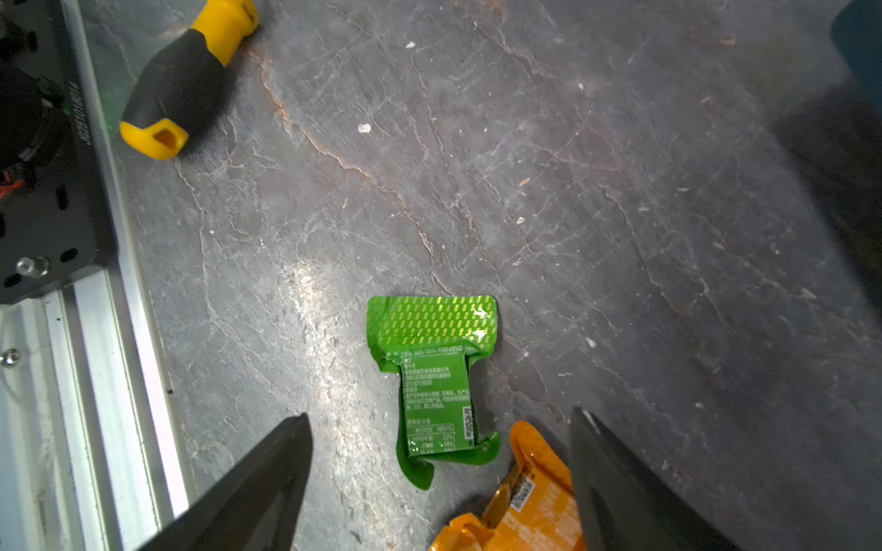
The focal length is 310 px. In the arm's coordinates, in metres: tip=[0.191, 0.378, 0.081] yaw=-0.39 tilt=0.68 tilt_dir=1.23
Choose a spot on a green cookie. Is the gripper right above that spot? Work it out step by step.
Green cookie: pixel (434, 396)
Going straight down, the gripper lands at: (440, 408)
Gap right in the picture ≈ -0.003 m
Gap up in the picture ≈ 0.005 m
Picture right, in the arm's axes = (cos(yaw), sin(yaw)) = (cos(-0.39), sin(-0.39)) = (0.925, -0.380)
Picture up, in the arm's axes = (-sin(yaw), cos(yaw)) = (0.380, 0.925)
Move = gap right × picture right + gap up × picture up = -0.003 × (0.925, -0.380) + 0.005 × (0.380, 0.925) = (-0.001, 0.006) m
Target = tip + move = (0.191, 0.378) + (-0.001, 0.006) = (0.190, 0.384) m
Length of the move = √((-0.001)² + 0.006²) = 0.006 m
Lined up (within 0.02 m)? 0.006 < 0.02, so yes
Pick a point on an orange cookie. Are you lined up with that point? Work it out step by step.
Orange cookie: pixel (525, 505)
Going straight down, the gripper lands at: (440, 408)
Gap right in the picture ≈ 0.037 m
Gap up in the picture ≈ -0.038 m
Picture right, in the arm's axes = (cos(yaw), sin(yaw)) = (cos(-0.39), sin(-0.39)) = (0.925, -0.380)
Picture up, in the arm's axes = (-sin(yaw), cos(yaw)) = (0.380, 0.925)
Move = gap right × picture right + gap up × picture up = 0.037 × (0.925, -0.380) + (-0.038) × (0.380, 0.925) = (0.020, -0.049) m
Target = tip + move = (0.191, 0.378) + (0.020, -0.049) = (0.211, 0.329) m
Length of the move = √(0.020² + (-0.049)²) = 0.053 m
Lined up (within 0.02 m)? 0.053 ≥ 0.02, so no
